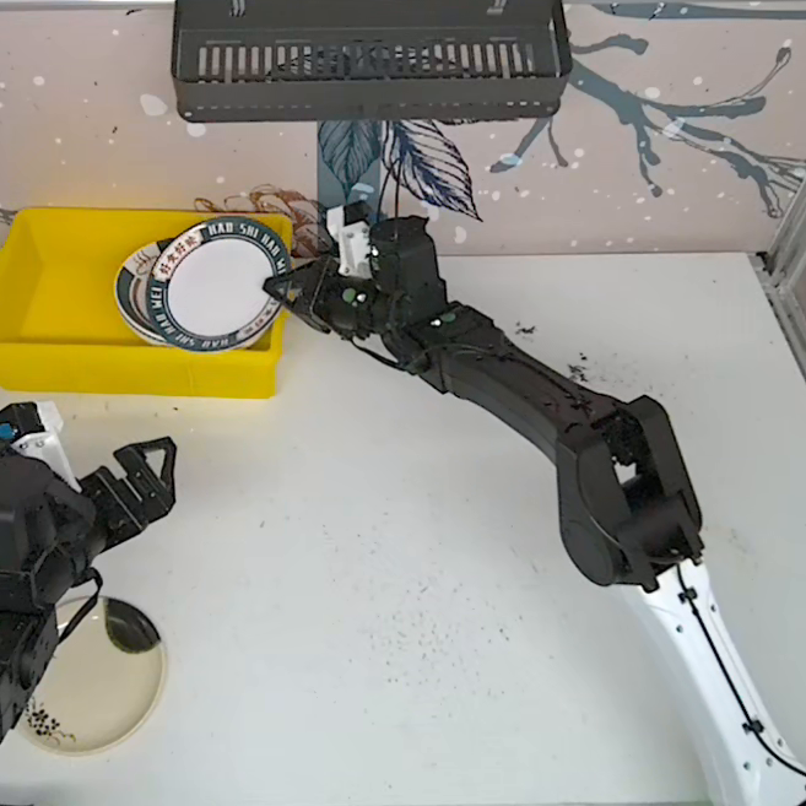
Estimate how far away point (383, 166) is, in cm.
119.1
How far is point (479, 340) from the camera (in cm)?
82.6
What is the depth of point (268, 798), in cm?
80.6
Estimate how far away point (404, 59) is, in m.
1.096
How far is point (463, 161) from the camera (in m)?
1.190
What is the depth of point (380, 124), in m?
1.148
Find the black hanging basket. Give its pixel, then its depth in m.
(239, 53), 0.972 m
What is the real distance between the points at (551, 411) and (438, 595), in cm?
30.6
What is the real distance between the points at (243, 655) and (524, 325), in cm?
56.6
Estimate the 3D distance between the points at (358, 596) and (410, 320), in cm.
29.5
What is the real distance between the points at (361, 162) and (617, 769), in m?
0.763
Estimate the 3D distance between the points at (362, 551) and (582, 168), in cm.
59.4
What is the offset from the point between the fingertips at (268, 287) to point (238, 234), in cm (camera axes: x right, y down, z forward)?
-3.9, -6.8, 5.6
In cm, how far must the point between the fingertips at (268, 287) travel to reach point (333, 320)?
10.8
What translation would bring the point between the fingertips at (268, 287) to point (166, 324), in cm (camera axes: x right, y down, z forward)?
-12.1, 4.2, 1.8
